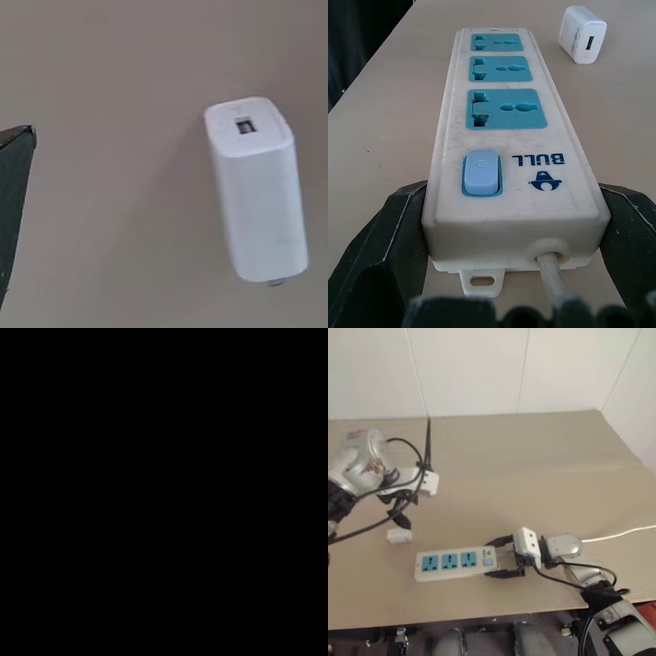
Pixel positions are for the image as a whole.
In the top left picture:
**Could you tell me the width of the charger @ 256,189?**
about 2.4 cm

